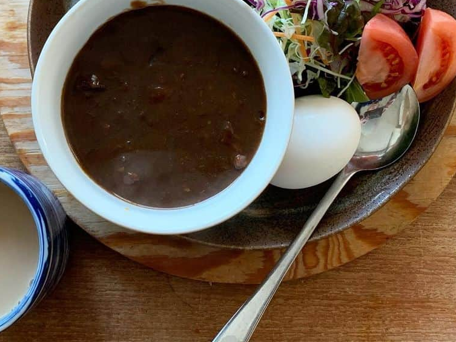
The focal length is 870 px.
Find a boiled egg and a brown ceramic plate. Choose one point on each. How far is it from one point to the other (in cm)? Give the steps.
Boiled egg: pixel (318, 141), depth ≈ 43.4 cm
Brown ceramic plate: pixel (272, 203), depth ≈ 45.9 cm
Offset across the image ≈ 4.0 cm
Depth offset = 45.9 - 43.4 = 2.5 cm
Total distance = sqrt(offset across the image^2 + depth offset^2) = sqrt(4.0^2 + 2.5^2) = 4.7 cm
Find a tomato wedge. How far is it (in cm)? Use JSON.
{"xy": [437, 53], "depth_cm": 44.1}
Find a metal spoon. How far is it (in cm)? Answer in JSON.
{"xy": [368, 156], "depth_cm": 45.4}
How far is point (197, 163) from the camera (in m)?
0.403
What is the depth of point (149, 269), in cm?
46.8
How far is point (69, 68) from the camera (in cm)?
40.8
